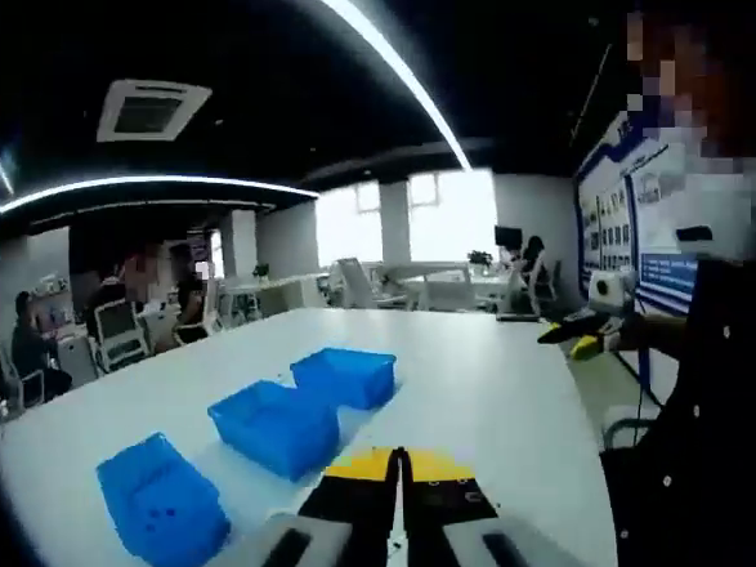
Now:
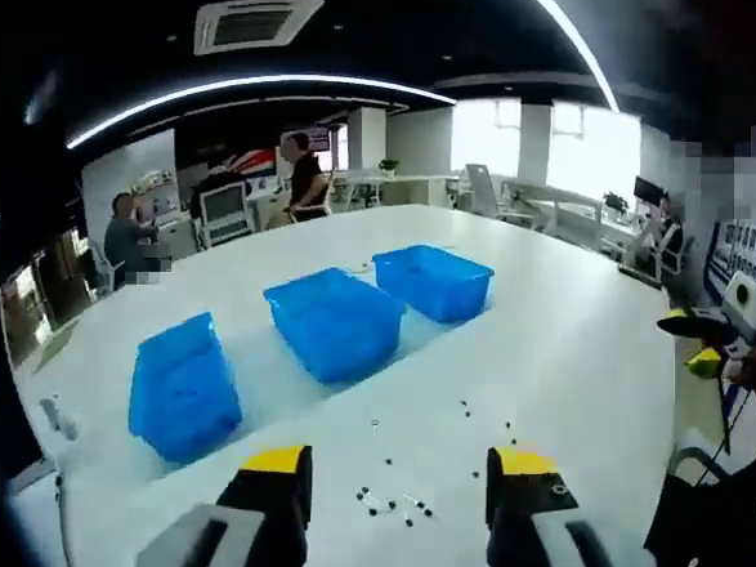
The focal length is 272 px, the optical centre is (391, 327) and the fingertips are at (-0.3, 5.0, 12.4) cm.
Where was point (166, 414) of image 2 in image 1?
[158, 532]
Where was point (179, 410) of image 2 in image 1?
[170, 527]
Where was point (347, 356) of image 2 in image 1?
[308, 450]
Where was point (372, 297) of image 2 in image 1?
[307, 399]
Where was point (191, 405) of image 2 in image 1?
[179, 520]
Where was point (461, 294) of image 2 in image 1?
[375, 382]
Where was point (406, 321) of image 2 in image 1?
[337, 415]
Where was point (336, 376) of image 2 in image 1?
[303, 472]
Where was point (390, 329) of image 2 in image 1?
[333, 421]
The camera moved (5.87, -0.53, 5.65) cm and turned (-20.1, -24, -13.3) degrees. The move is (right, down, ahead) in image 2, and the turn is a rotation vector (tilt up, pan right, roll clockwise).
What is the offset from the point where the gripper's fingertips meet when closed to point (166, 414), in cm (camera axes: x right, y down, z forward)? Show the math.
In image 1: (158, 532)
Lens distortion: too large to triangulate
Depth ≈ 16.8 cm
Right of the camera ≈ -19.7 cm
Down from the camera ≈ 7.6 cm
Offset = (right, down, depth) - fingertips = (-19.7, 7.6, 16.8) - (-0.3, 5.0, 12.4) = (-19.4, 2.6, 4.4) cm
If I closed now, would that point be between the fingertips? no
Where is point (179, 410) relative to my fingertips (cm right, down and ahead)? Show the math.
In image 1: (170, 527)
Lens distortion: too large to triangulate
Depth ≈ 17.6 cm
Right of the camera ≈ -18.5 cm
Down from the camera ≈ 7.3 cm
Offset = (right, down, depth) - fingertips = (-18.5, 7.3, 17.6) - (-0.3, 5.0, 12.4) = (-18.2, 2.3, 5.2) cm
If I closed now, would that point be between the fingertips? no
